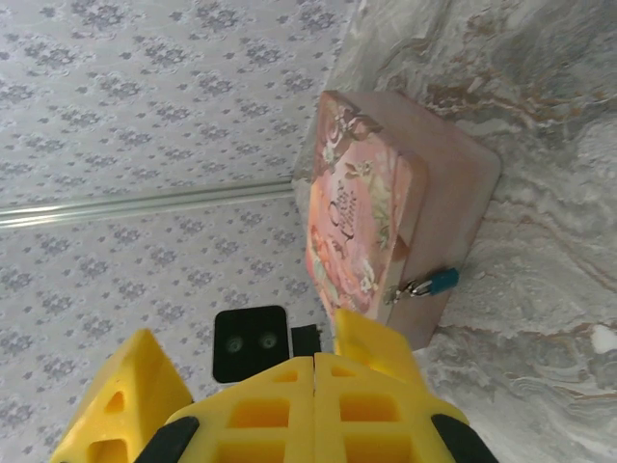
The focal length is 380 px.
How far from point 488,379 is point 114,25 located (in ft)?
1.781

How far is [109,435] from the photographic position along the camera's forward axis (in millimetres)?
100

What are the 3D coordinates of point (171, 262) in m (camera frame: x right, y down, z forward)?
(-0.284, 0.063, 0.771)

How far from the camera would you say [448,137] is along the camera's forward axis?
1.006 feet

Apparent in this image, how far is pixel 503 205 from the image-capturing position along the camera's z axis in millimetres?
291

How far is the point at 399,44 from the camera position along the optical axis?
1.268 feet

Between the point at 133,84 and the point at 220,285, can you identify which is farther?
the point at 220,285

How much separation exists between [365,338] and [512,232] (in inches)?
8.96

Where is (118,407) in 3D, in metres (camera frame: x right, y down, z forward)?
(-0.053, 0.048, 0.103)

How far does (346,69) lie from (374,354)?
47.2 centimetres

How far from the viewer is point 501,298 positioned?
0.307 metres

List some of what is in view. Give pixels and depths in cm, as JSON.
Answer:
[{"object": "pink box", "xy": [362, 217], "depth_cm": 33.6}]

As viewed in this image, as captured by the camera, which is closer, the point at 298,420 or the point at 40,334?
the point at 298,420

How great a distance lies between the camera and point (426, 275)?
0.330 metres

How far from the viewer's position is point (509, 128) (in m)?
0.275

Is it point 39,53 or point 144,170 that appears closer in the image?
point 39,53

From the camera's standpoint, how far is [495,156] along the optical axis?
0.287m

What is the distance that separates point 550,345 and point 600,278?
67 millimetres
